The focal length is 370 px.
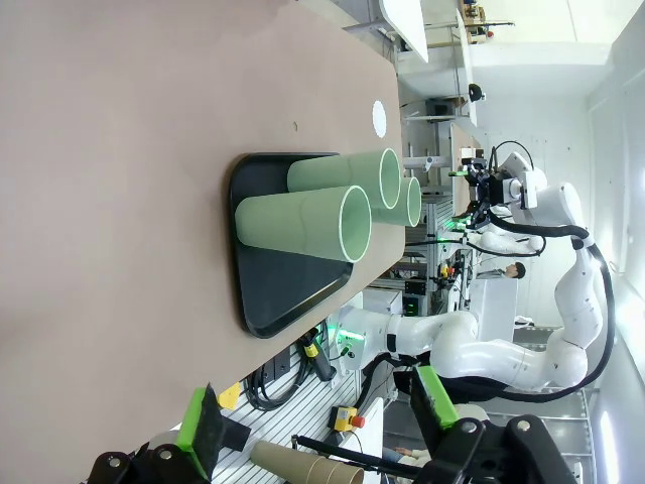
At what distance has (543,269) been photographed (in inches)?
181.63

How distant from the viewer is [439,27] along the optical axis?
11.316ft

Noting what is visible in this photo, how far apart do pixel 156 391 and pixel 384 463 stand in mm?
527

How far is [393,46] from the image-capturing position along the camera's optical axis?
3587 mm

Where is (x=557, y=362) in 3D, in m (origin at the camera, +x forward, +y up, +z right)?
(0.762, -0.291, 0.592)

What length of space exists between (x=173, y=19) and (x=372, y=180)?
0.322 meters

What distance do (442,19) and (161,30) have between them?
13.613 feet

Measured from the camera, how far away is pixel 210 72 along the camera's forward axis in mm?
398

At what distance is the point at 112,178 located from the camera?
1.001 ft

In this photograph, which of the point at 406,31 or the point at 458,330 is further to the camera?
the point at 406,31

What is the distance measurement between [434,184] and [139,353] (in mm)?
3644

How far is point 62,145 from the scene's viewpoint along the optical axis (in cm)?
25.4

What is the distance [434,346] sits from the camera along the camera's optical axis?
2.972 ft

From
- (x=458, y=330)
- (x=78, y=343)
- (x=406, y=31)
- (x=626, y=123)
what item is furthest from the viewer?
(x=626, y=123)

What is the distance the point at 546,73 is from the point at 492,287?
8.658 feet

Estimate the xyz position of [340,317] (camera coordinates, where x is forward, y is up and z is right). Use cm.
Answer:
(105.5, -20.3, 4.7)

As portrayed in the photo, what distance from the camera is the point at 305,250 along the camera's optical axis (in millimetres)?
412

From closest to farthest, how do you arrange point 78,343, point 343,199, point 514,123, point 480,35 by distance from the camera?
point 78,343, point 343,199, point 480,35, point 514,123

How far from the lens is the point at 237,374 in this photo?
477mm

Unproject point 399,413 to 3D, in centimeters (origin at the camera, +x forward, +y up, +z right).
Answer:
(402.5, -199.7, 90.7)

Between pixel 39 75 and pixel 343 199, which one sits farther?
pixel 343 199

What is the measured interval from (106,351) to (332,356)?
2.492ft

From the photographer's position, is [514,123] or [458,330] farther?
[514,123]
